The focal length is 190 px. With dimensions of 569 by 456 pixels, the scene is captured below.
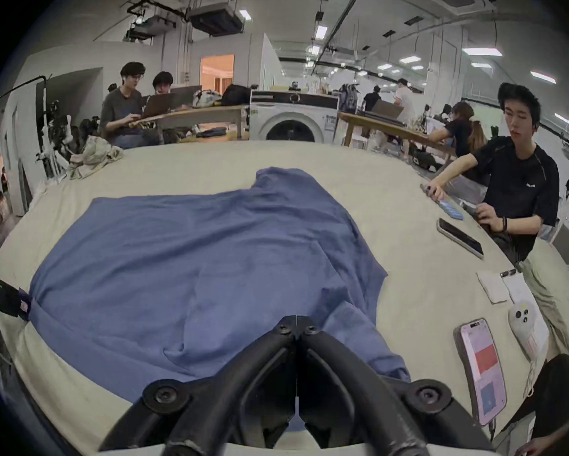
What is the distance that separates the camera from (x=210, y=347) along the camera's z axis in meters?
0.148

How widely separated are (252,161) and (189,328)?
1.718ft

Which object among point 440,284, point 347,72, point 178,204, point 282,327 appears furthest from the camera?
point 347,72

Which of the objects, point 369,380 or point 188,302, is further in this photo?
point 188,302

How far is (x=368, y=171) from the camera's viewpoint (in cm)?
60.6

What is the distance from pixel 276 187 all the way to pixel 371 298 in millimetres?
258

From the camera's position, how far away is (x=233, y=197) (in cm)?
33.6

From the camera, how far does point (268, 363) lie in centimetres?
6.6

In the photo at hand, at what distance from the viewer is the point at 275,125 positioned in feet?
3.849

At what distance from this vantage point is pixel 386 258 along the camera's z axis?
0.269 metres

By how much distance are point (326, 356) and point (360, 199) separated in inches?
16.07

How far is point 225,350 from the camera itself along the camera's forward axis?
148 mm

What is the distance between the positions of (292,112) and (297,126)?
0.108m

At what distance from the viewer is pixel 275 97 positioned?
104.6 cm

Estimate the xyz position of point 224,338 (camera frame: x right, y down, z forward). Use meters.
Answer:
(-0.059, 0.106, 0.158)

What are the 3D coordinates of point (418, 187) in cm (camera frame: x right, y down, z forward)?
(47.8, -15.1, 55.9)

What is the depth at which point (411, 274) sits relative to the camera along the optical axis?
24.3 cm

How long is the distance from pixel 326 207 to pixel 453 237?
1.047 ft

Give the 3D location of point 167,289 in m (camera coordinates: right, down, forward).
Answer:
(-0.147, 0.075, 0.202)

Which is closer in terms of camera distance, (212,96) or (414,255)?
(414,255)

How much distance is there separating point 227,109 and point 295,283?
1.273 meters

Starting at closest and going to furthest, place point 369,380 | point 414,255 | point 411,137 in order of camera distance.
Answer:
1. point 369,380
2. point 414,255
3. point 411,137

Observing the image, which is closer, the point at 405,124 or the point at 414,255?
the point at 414,255
